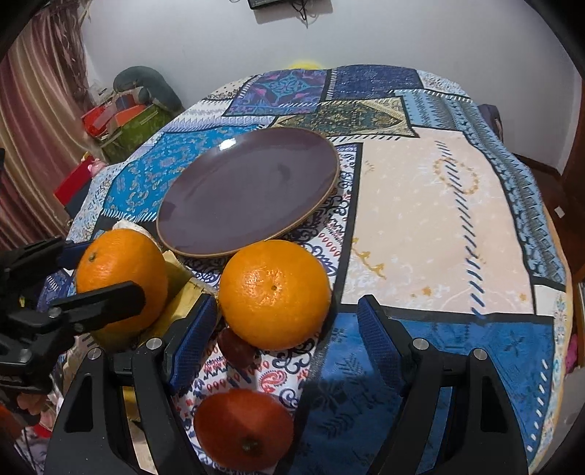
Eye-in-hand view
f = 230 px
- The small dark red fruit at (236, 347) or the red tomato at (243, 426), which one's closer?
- The red tomato.
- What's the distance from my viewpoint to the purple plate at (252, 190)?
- Roughly 0.224 metres.
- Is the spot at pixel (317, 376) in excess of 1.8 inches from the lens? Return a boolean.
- True
